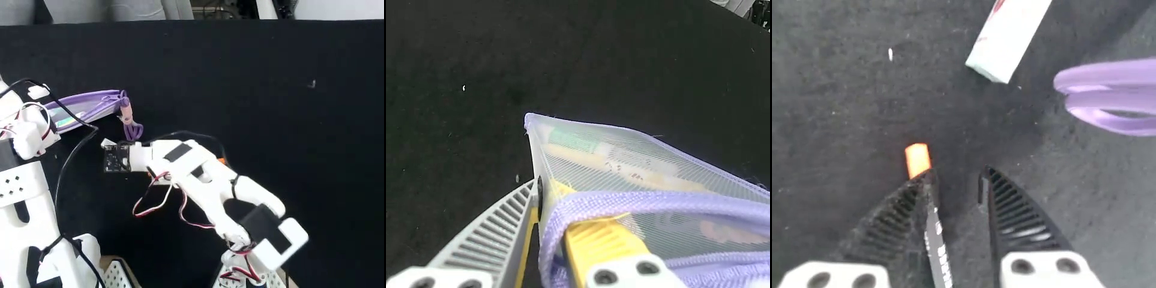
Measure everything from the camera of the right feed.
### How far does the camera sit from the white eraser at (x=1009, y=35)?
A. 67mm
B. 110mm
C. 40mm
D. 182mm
B.

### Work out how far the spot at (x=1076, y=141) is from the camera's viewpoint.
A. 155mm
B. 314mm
A.

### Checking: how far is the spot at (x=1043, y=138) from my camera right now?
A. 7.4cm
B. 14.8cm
B.

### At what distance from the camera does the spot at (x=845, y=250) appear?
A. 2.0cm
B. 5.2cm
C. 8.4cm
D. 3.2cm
C.

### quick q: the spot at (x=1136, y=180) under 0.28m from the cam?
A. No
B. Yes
B.

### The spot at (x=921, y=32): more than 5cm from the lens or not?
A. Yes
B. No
A.

